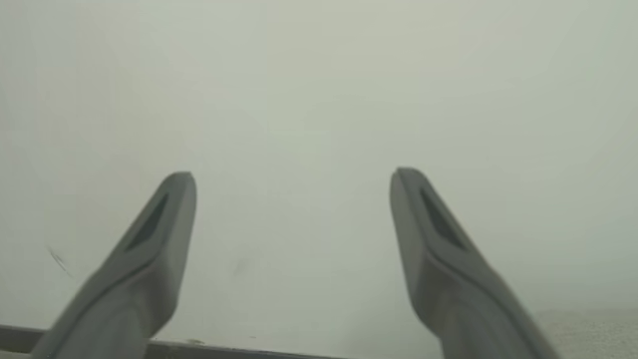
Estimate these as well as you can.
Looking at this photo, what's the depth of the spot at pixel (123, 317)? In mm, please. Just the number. 76
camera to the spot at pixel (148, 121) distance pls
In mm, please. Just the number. 640
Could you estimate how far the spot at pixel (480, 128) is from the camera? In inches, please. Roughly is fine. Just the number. 25
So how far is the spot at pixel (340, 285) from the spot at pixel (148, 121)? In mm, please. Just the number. 363
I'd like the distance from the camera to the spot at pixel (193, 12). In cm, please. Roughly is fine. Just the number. 59
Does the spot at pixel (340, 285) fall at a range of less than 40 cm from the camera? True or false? false
